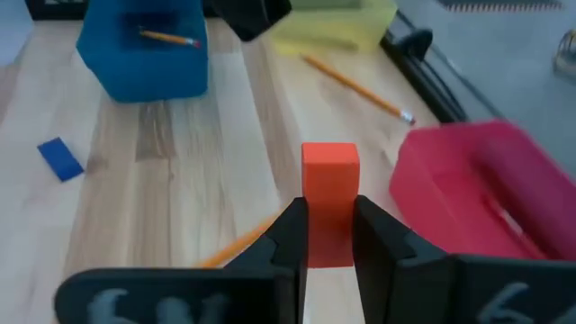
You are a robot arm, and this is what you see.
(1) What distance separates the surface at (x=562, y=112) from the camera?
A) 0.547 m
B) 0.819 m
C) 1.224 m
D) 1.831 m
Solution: D
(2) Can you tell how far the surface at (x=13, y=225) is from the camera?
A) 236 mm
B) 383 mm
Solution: A
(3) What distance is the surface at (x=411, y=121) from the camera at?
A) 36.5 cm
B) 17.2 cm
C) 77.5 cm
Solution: A
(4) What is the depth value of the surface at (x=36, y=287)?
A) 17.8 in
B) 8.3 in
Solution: B
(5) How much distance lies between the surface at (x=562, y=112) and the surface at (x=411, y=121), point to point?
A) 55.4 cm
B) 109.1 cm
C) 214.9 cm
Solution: C
